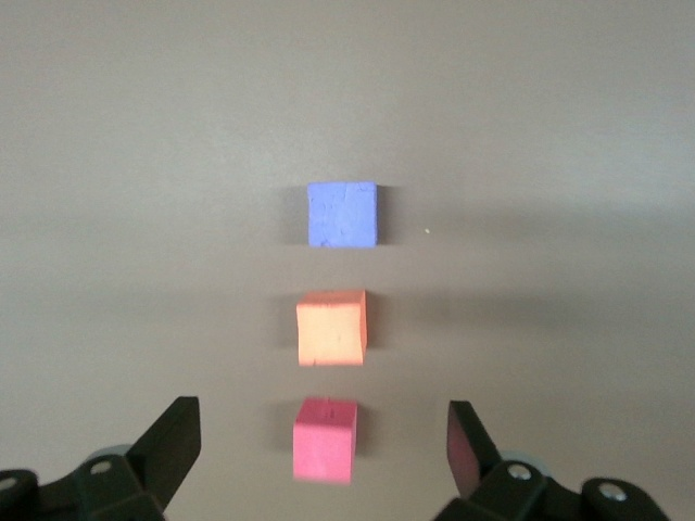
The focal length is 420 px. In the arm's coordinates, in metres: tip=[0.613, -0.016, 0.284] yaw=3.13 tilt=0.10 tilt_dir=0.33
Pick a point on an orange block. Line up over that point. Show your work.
Orange block: at (331, 317)
Going straight down, the gripper lands at: (367, 289)
Error right in the image ≈ -0.031 m
Error up in the image ≈ -0.015 m
Image right, in the arm's axes = (cos(yaw), sin(yaw)) = (cos(3.13), sin(3.13)) = (-1.000, 0.012)
Image up, in the arm's axes = (-sin(yaw), cos(yaw)) = (-0.012, -1.000)
Move = error right × image right + error up × image up = -0.031 × (-1.000, 0.012) + (-0.015) × (-0.012, -1.000) = (0.031, 0.015) m
Goal = tip + move = (0.613, -0.016) + (0.031, 0.015) = (0.644, -0.001) m
Length of the move = √(0.031² + 0.015²) = 0.034 m
Lined up to begin with (within 0.02 m)? 0.034 ≥ 0.02, so no
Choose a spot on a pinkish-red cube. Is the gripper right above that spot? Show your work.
Pinkish-red cube: at (327, 422)
Going straight down, the gripper lands at: (367, 289)
Error right in the image ≈ -0.040 m
Error up in the image ≈ -0.131 m
Image right, in the arm's axes = (cos(yaw), sin(yaw)) = (cos(3.13), sin(3.13)) = (-1.000, 0.012)
Image up, in the arm's axes = (-sin(yaw), cos(yaw)) = (-0.012, -1.000)
Move = error right × image right + error up × image up = -0.040 × (-1.000, 0.012) + (-0.131) × (-0.012, -1.000) = (0.042, 0.131) m
Goal = tip + move = (0.613, -0.016) + (0.042, 0.131) = (0.655, 0.115) m
Length of the move = √(0.042² + 0.131²) = 0.138 m
Lined up (within 0.02 m)? 0.138 ≥ 0.02, so no
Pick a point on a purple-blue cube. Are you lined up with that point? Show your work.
Purple-blue cube: at (341, 206)
Going straight down, the gripper lands at: (367, 289)
Error right in the image ≈ -0.019 m
Error up in the image ≈ 0.088 m
Image right, in the arm's axes = (cos(yaw), sin(yaw)) = (cos(3.13), sin(3.13)) = (-1.000, 0.012)
Image up, in the arm's axes = (-sin(yaw), cos(yaw)) = (-0.012, -1.000)
Move = error right × image right + error up × image up = -0.019 × (-1.000, 0.012) + 0.088 × (-0.012, -1.000) = (0.018, -0.088) m
Goal = tip + move = (0.613, -0.016) + (0.018, -0.088) = (0.631, -0.104) m
Length of the move = √(0.018² + (-0.088)²) = 0.090 m
Lined up (within 0.02 m)? 0.090 ≥ 0.02, so no
